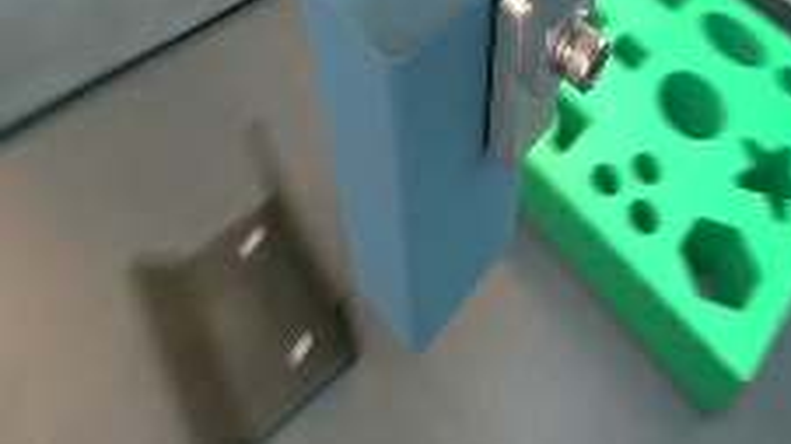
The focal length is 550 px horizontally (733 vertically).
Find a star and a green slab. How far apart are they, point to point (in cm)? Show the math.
Star: at (771, 173), depth ≈ 40.6 cm
Green slab: at (715, 162), depth ≈ 39.0 cm
Difference in the image plane ≈ 5.1 cm
Depth difference = 40.6 - 39.0 = 1.6 cm
Total distance = √(difference in the image plane² + depth difference²) = √(5.1² + 1.6²) = 5.3 cm
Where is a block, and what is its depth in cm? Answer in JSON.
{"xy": [397, 1], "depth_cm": 11.1}
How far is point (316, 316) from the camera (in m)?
0.381
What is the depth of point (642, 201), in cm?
37.7
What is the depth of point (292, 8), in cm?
51.8
